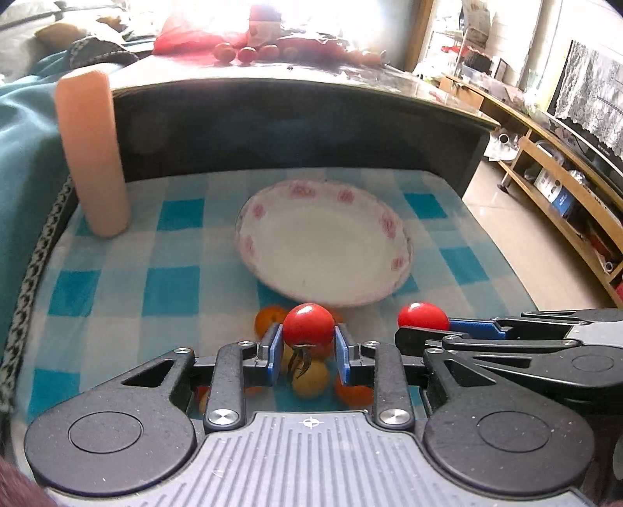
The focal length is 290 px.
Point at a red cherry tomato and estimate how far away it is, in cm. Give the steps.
Location: (308, 324)
Opposite edges: (282, 325), (334, 325)
Apparent size = 334 - 282 = 52 px
Actual size: about 2.6 cm
Distance = focal length * actual size / apparent size = 290 * 2.6 / 52 = 14.5 cm
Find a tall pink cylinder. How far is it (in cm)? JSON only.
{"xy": [85, 111], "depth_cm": 17.0}
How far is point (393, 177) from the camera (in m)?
0.428
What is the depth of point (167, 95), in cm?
27.0
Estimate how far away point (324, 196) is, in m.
0.350
